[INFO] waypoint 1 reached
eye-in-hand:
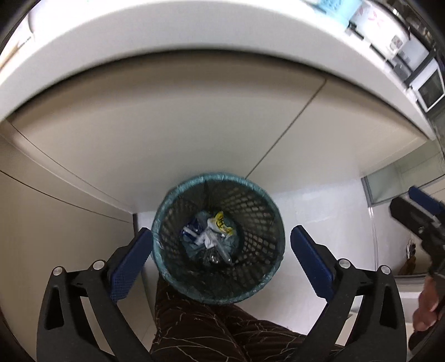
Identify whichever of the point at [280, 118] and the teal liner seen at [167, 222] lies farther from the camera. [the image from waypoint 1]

The teal liner seen at [167, 222] is further away.

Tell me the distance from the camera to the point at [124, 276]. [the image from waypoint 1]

Close to 67 mm.

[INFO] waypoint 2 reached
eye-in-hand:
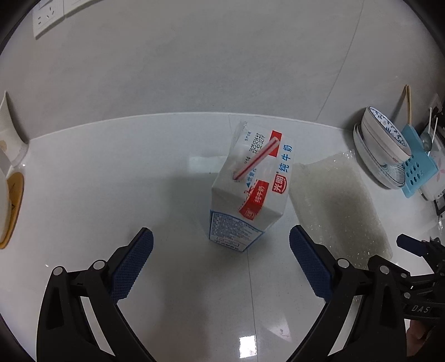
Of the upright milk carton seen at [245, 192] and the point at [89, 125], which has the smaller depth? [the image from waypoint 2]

The upright milk carton seen at [245, 192], by the look of it.

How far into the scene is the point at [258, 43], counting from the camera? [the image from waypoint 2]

Approximately 184 mm.

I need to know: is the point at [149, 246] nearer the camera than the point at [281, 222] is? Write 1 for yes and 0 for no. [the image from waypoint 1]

1

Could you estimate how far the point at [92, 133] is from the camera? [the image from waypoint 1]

164 mm or so.

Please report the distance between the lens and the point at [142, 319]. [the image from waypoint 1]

Approximately 483 mm.

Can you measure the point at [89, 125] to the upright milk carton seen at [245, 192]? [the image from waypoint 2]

It comes to 355 mm.

